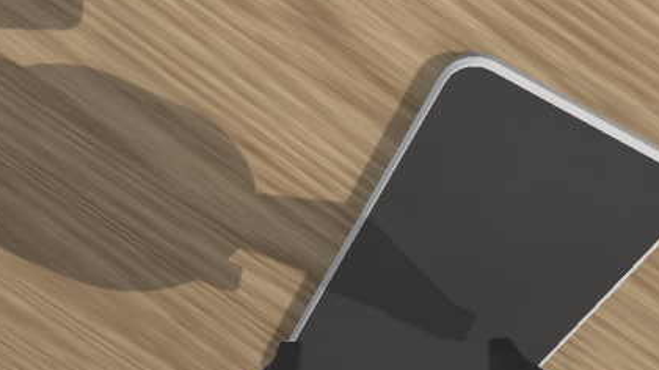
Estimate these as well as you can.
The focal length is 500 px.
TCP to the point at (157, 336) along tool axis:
6.6 cm
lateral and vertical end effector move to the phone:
2.4 cm right, 2.8 cm up
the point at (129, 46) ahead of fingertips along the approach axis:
1.8 cm
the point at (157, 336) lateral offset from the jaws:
9.2 cm left
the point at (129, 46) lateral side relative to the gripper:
Left
